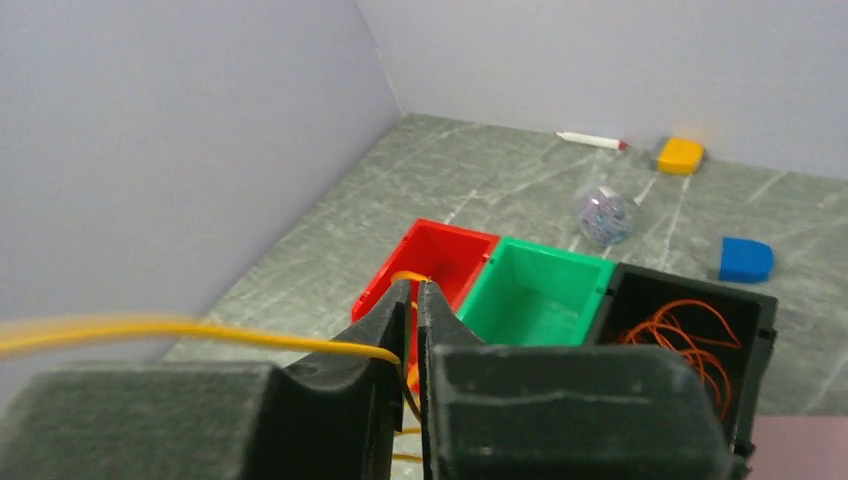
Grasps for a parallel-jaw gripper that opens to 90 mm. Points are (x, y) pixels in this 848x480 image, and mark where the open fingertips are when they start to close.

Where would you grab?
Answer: [[565, 219], [639, 210]]

